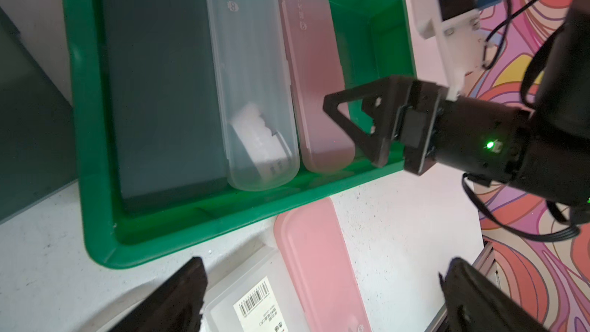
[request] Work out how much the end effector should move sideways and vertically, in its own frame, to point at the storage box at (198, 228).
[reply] Left: 78 mm and down: 33 mm.
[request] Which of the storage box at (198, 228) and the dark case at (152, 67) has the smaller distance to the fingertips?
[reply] The storage box.
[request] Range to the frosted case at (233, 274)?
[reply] About 219 mm.
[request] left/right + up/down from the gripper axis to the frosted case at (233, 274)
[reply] Left: 80 mm and down: 116 mm.
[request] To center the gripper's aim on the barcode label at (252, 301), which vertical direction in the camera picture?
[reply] Down.
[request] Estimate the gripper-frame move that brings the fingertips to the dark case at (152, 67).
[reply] Left: 123 mm, up: 46 mm and forward: 116 mm.
